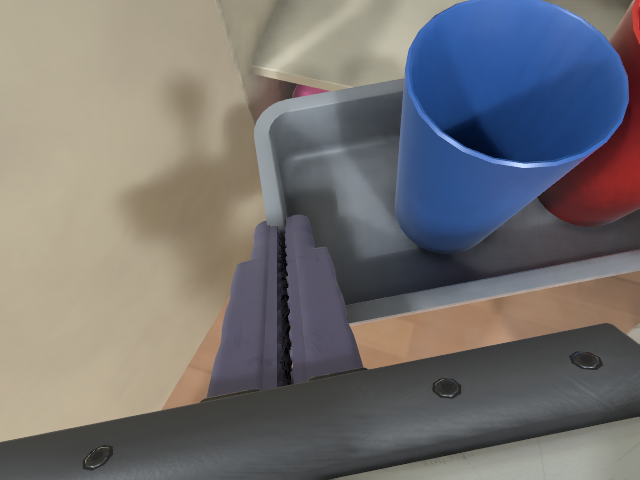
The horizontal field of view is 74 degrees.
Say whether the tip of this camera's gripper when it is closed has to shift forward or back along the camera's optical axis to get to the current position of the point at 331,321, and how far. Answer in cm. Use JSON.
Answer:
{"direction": "back", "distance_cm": 9.4}

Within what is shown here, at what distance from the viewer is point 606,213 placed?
0.210m

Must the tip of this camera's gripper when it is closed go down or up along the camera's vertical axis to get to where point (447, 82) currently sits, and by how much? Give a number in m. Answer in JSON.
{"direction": "up", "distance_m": 0.069}

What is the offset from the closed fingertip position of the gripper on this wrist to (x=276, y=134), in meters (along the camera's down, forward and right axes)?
(-0.057, 0.018, -0.007)

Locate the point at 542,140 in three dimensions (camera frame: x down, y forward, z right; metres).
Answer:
(-0.043, 0.182, 0.096)

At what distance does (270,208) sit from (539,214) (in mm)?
150

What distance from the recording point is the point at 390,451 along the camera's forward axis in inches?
2.40

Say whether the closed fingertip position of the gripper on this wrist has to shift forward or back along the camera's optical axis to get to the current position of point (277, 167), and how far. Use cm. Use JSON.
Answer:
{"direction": "forward", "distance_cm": 2.2}

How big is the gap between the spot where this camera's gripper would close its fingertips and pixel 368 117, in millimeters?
85

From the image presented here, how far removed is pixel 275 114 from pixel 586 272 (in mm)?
162

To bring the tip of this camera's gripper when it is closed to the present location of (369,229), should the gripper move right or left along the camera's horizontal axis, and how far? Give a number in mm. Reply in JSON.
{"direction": "right", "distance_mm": 44}

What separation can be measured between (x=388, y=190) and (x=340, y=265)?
5.3cm

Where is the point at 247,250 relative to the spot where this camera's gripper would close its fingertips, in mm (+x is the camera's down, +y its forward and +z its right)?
(17, 493, -104)

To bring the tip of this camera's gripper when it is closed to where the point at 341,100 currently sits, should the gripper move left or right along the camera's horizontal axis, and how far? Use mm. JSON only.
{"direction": "right", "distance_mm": 28}

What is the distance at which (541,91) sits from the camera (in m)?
0.174

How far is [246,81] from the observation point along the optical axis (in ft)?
1.698

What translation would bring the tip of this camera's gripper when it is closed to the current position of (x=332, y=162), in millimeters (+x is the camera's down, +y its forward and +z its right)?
(-47, 44, 24)

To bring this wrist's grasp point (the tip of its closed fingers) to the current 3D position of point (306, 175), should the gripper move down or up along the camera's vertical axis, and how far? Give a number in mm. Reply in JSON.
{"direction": "up", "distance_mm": 38}

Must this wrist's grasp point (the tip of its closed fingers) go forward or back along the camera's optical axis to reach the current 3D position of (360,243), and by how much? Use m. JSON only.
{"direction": "forward", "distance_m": 0.025}

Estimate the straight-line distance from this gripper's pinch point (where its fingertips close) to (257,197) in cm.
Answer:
44.7
